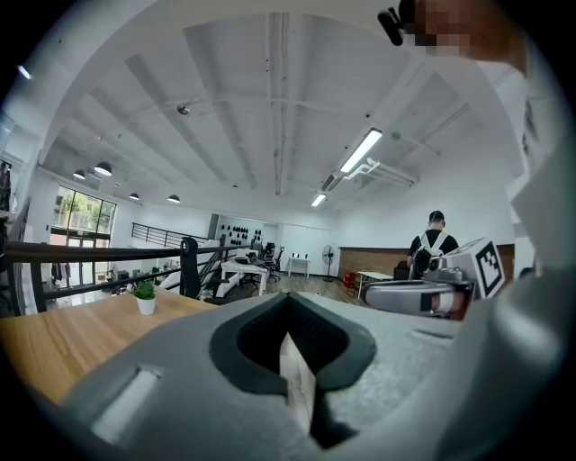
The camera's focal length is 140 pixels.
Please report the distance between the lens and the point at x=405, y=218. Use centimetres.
255.1 centimetres or so.
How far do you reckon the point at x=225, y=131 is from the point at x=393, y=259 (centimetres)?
~501.2 centimetres
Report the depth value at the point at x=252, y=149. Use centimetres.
Approximately 342.4 centimetres.
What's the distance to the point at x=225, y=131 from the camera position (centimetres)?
It's about 255.4 centimetres away.
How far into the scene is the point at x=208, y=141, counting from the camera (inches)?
About 124.8 inches from the camera.
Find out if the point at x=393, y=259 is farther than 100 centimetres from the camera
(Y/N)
Y
